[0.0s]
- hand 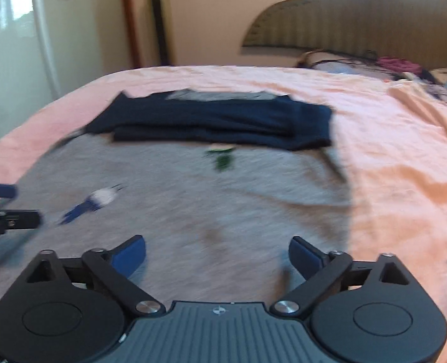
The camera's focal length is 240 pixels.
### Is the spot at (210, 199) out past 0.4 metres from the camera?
No.

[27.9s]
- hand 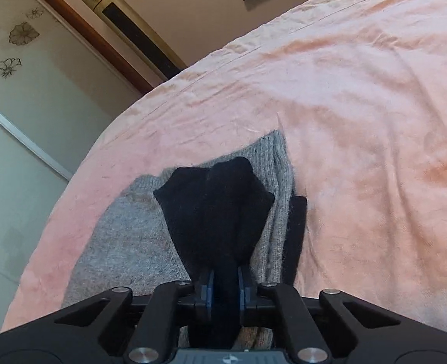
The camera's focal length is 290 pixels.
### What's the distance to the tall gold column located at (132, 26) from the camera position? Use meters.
About 1.066 metres.

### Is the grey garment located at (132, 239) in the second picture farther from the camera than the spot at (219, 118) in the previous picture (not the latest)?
No.

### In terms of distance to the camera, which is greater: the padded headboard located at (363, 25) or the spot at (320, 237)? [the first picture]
The padded headboard located at (363, 25).

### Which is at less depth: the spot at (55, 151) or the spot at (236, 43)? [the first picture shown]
The spot at (55, 151).

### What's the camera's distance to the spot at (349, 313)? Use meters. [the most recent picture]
About 0.070 metres.

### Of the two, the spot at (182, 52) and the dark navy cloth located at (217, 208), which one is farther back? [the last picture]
The spot at (182, 52).

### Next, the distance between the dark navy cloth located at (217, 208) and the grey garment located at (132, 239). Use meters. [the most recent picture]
About 0.076 metres.

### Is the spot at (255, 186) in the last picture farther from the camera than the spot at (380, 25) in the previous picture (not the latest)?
No.

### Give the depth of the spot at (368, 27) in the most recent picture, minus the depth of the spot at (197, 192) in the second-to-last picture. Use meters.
0.043 metres.

